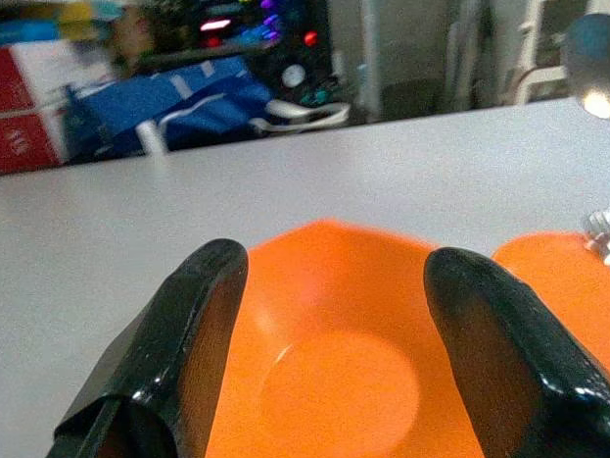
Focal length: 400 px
In terms of distance to the camera, which is greater: the spot at (145,64) or the spot at (118,351)?
the spot at (145,64)
The spot at (499,280) or the spot at (337,96), which one's closer?
the spot at (499,280)
how far away is the spot at (337,96) from the spot at (209,398)
877 millimeters
Need the closer of the spot at (443,331) and the spot at (244,125) to the camera.
the spot at (443,331)
From this vantage point, how far off is the spot at (209,398)?
77 millimeters
Please estimate how far the spot at (118,351) lies from the spot at (145,64).
1088 millimeters
Could you work out the distance between the spot at (499,280) and the spot at (443,331)?
28 millimeters
